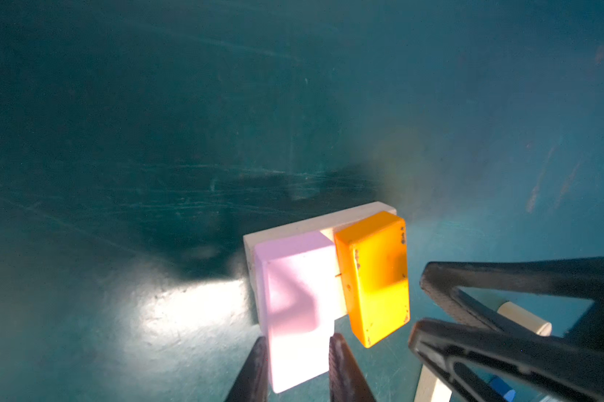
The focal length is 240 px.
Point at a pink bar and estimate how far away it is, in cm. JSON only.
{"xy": [296, 261], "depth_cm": 9.5}
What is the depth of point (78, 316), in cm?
9.4
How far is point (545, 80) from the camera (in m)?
0.168
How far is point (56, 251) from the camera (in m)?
0.086
